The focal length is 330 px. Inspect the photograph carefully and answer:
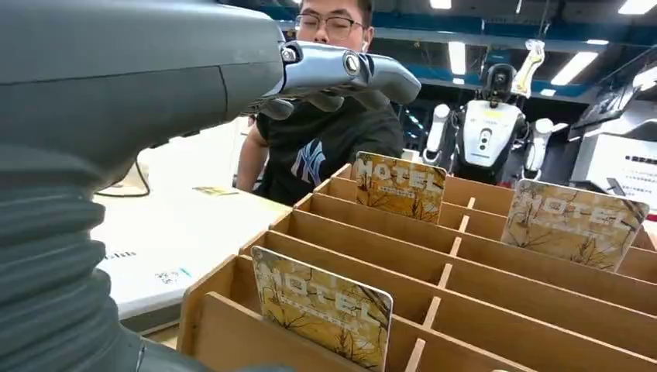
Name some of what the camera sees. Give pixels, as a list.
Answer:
- rack (480, 256)

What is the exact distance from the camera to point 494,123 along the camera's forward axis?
64.11 inches

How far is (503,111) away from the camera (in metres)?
1.63
